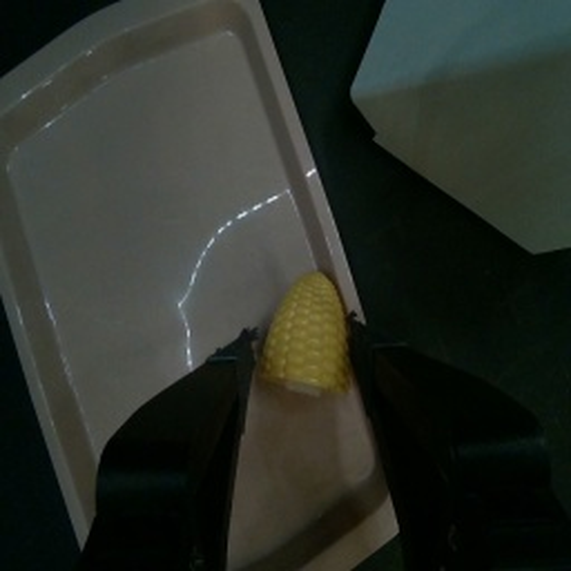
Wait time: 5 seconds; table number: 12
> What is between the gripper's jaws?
A yellow piece of corn on the cob, possibly a toy, is between the jaws.
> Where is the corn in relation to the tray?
Over the tray, near its right edge
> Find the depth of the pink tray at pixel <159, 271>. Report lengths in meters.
0.154 metres
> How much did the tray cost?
I can't tell the tray's price from the photo.
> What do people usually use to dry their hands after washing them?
A towel
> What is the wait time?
5 seconds
